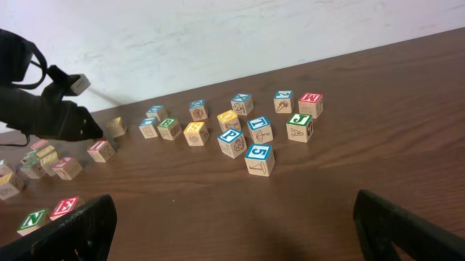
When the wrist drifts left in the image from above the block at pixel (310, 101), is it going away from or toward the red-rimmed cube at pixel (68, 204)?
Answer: toward
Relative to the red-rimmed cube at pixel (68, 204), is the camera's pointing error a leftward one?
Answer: no
